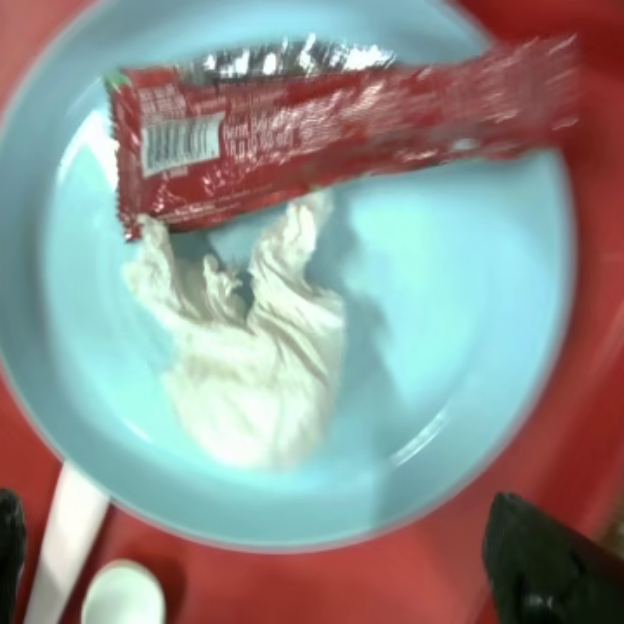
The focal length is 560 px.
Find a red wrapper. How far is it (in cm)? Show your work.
Location: (233, 146)
Opposite edges: (119, 154), (576, 116)
Span in the image = √((576 - 119)² + (154 - 116)²) = 459 px
True span ≈ 13.5 cm
Distance = focal length · true span / span in the image = 560 · 13.5 / 459 = 16.5 cm
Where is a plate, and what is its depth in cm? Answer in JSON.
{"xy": [444, 252], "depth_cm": 17.6}
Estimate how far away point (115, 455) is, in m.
0.206
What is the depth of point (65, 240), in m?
0.202
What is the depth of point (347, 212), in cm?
18.2
